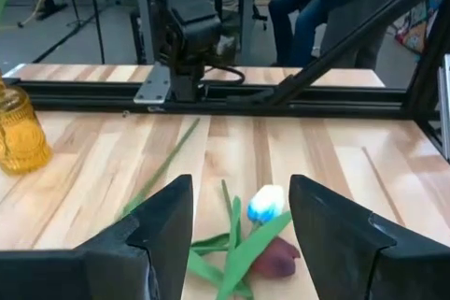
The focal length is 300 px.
**the dark red tulip how wide
[meters]**
0.030

